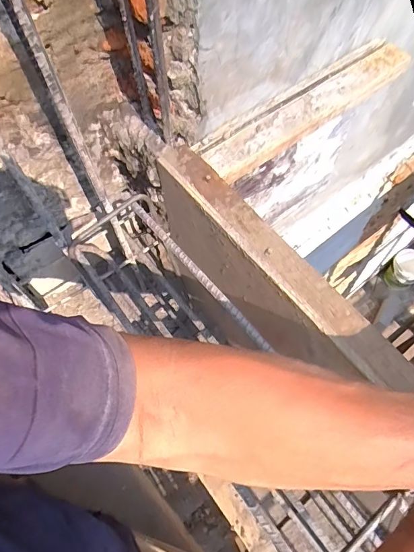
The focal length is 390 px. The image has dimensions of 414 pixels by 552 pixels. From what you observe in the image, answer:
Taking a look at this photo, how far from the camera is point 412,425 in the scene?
8.99 inches

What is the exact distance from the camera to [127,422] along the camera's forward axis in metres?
0.201

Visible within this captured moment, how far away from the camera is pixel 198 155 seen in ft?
1.806

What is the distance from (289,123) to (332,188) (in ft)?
1.890

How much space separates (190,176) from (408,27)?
55.9 cm

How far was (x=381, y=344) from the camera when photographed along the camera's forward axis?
1.402ft

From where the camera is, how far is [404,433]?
0.224 m

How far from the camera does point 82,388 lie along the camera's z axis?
18.3 cm

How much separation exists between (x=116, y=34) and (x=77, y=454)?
49.4 cm

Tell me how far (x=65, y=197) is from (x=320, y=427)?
579 millimetres

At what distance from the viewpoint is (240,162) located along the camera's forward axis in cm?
54.8

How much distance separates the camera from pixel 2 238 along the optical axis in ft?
2.055

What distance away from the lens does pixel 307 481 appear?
235 millimetres

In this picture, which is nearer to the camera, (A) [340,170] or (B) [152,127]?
(B) [152,127]

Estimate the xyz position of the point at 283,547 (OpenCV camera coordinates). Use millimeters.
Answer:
(76, 269, 393)

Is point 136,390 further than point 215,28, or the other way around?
point 215,28

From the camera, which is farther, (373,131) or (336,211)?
(336,211)

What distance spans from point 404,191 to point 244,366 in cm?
214.9

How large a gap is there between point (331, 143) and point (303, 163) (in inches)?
3.24

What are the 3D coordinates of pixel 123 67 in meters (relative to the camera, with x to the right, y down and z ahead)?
(-0.115, -0.289, 0.539)

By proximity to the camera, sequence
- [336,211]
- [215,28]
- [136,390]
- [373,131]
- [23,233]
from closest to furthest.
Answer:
[136,390] → [215,28] → [23,233] → [373,131] → [336,211]

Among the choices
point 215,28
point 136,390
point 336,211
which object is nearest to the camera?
point 136,390

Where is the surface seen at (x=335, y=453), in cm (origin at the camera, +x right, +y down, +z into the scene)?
(7.3, 10.1, 22.5)
